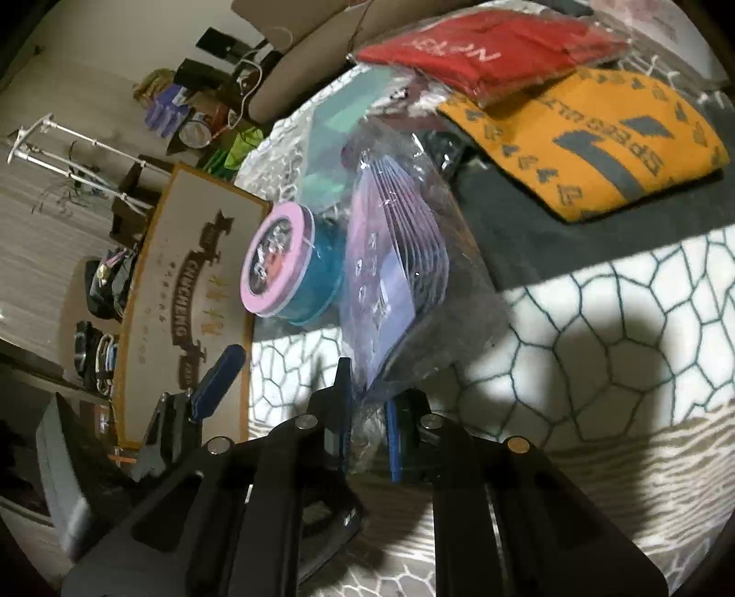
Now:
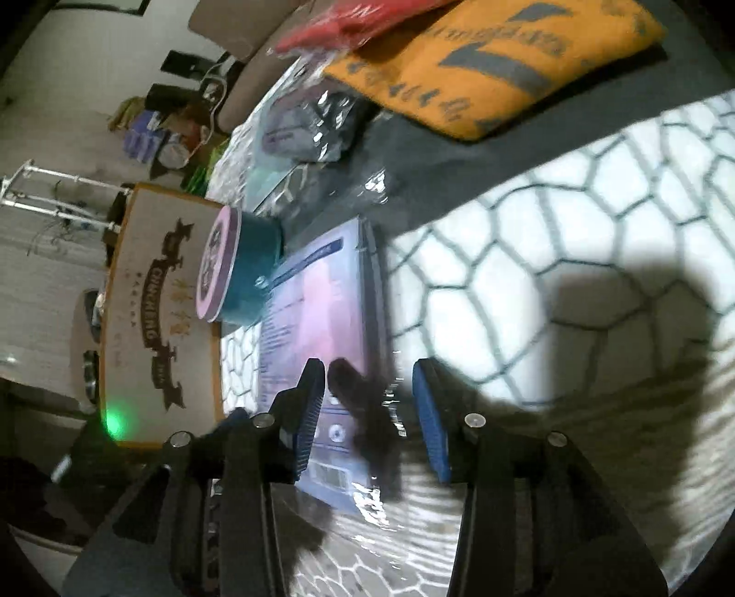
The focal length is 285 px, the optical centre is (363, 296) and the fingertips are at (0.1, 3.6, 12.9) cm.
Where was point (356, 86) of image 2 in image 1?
[473, 135]
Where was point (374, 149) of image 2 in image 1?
[471, 196]
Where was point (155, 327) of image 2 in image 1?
[186, 324]
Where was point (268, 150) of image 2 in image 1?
[344, 164]
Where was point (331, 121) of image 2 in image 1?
[436, 158]
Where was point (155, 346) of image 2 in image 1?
[183, 344]
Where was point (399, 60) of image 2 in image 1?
[515, 121]
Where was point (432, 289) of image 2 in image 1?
[524, 345]
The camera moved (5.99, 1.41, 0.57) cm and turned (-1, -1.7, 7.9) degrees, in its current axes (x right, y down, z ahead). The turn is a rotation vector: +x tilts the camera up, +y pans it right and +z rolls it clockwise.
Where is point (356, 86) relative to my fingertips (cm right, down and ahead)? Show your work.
Match in image 1: (473, 135)
Lens distortion: too large to triangulate
Estimated depth ≈ 13.2 cm
Right of the camera ≈ -0.4 cm
Down from the camera ≈ -12.2 cm
From the fingertips = (right, down, depth) - fingertips = (-0.4, -12.2, 13.2) - (0.1, 3.6, 12.9) = (-0.5, -15.8, 0.3) cm
Between the fingers? no
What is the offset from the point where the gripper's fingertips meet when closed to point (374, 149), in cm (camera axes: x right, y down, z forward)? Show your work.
Match in image 1: (471, 196)
Lens distortion: too large to triangulate
Estimated depth ≈ 16.6 cm
Right of the camera ≈ 0.7 cm
Down from the camera ≈ -9.4 cm
From the fingertips = (right, down, depth) - fingertips = (0.7, -9.4, 16.6) - (0.1, 3.6, 12.9) = (0.6, -13.0, 3.7) cm
Between the fingers? no
